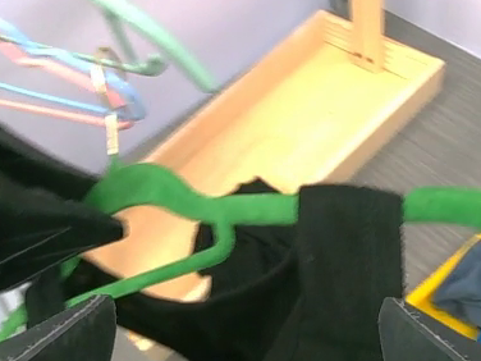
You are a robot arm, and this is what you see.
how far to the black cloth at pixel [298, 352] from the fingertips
~38 millimeters.
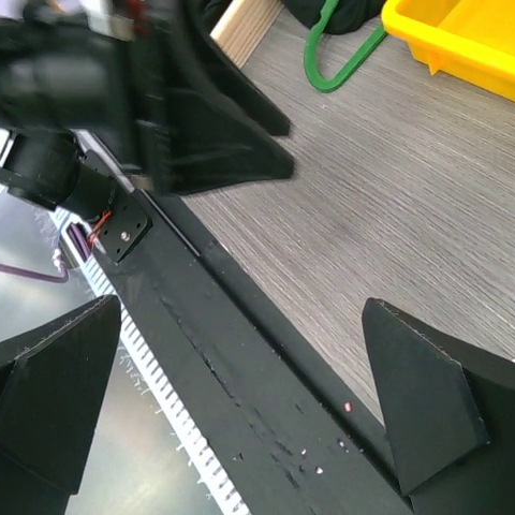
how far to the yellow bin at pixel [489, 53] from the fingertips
~269 millimeters.
